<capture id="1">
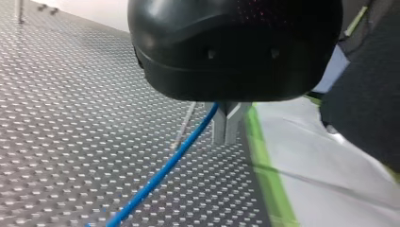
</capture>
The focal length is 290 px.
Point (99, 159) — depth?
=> It's 16.2 in away.
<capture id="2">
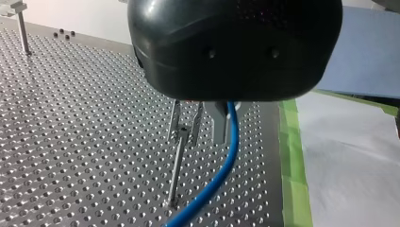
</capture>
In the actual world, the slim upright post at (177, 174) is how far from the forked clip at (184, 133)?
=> About 2.6 in.
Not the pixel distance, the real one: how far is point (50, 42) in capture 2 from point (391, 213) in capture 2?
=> My estimate is 30.3 in.
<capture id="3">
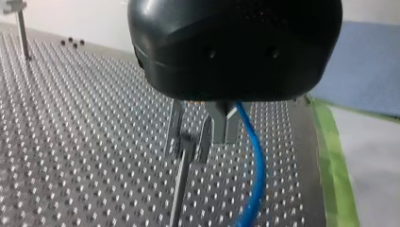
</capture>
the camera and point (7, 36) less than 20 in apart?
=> nope
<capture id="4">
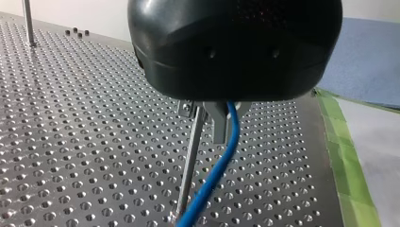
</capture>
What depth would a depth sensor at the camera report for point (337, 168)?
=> Point (337, 168) sits about 14.5 in away.
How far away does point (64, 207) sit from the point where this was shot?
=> The camera is 9.6 in from point (64, 207).
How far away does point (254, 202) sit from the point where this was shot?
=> I'd say 11.3 in.
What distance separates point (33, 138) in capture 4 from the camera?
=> 12.4 in.
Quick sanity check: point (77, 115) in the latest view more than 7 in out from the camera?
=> yep
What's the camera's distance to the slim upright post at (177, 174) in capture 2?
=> Depth: 13.6 in.
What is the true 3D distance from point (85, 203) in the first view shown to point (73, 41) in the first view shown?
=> Roughly 18.2 in.
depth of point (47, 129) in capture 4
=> It's about 13.1 in away.
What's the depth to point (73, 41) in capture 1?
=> 26.4 in, roughly.
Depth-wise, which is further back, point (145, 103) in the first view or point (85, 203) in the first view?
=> Looks like point (145, 103) in the first view.
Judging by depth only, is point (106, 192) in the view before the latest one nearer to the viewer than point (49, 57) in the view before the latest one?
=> yep
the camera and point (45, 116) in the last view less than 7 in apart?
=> nope
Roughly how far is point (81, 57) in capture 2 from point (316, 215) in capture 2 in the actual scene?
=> Around 22.5 in, point to point.
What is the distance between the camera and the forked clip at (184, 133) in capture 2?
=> The depth is 12.1 in.
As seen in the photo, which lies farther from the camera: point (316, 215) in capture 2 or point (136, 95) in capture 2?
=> Point (136, 95) in capture 2 is further away.
